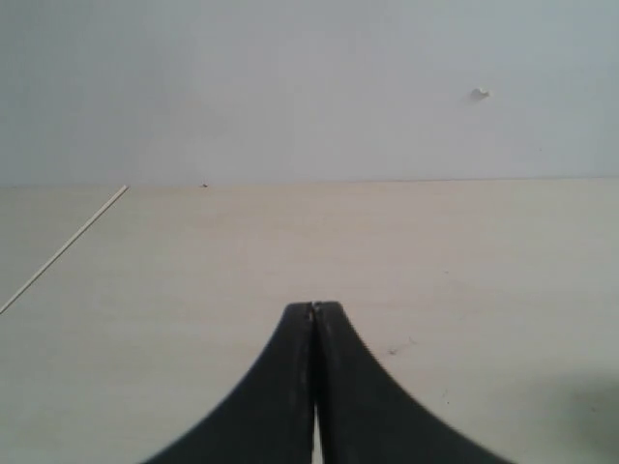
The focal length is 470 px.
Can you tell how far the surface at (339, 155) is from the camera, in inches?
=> 26.3 in
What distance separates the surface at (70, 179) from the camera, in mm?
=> 727 mm
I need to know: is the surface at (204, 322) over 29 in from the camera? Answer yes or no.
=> no
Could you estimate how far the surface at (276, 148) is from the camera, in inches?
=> 26.4 in
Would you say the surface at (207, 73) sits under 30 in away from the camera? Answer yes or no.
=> yes
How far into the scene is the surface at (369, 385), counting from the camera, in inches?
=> 3.1 in
